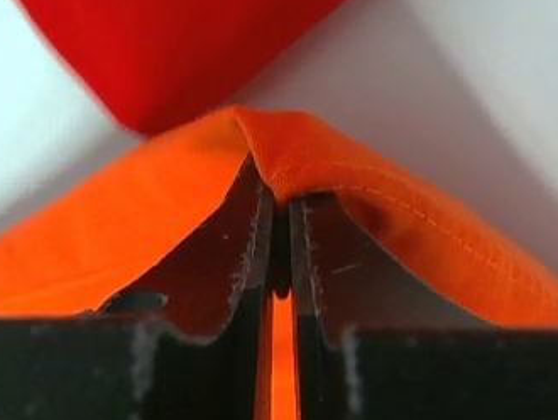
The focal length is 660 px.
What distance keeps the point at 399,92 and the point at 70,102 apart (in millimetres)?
133

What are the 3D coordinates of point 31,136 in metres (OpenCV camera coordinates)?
(-0.104, -0.030, 0.276)

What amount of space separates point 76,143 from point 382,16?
0.441ft

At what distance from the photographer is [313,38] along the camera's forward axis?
0.726 feet

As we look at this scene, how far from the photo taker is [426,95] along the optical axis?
21.4 cm

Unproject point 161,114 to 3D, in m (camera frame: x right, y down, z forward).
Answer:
(-0.041, -0.032, 0.229)

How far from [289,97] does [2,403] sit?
20.1 centimetres

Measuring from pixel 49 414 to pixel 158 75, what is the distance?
19.3cm

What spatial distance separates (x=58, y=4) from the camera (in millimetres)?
221

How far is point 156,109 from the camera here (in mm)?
228

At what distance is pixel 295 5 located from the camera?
0.200m

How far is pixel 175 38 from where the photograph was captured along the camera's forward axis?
0.690 ft

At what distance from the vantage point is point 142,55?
216 mm

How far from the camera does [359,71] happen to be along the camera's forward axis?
0.720 feet

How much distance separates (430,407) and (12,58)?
270mm

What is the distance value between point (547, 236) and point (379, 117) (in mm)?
66

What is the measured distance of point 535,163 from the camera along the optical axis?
209 mm

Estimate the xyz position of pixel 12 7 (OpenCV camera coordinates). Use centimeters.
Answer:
(-10.7, -8.0, 26.0)
